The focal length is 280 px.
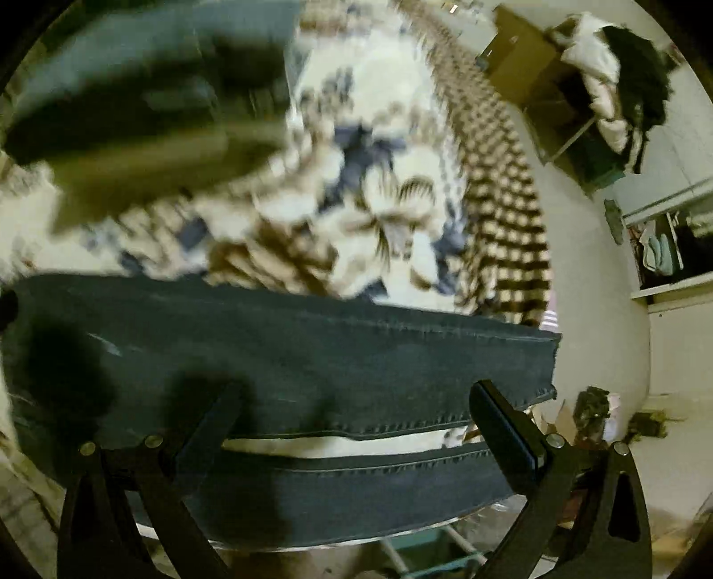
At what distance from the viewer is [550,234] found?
3.427ft

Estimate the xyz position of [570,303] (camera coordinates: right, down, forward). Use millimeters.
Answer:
(978, 19, 992)

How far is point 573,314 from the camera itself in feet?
3.231

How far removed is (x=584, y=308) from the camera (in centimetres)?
101.8

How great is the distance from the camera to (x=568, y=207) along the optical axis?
44.95 inches

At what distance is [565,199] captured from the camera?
1.150 metres

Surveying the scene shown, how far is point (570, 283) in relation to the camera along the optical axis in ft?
3.344

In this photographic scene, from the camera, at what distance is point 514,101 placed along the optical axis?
1169 millimetres

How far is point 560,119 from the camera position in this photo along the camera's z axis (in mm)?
1162

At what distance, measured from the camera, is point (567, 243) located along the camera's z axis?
3.520 ft
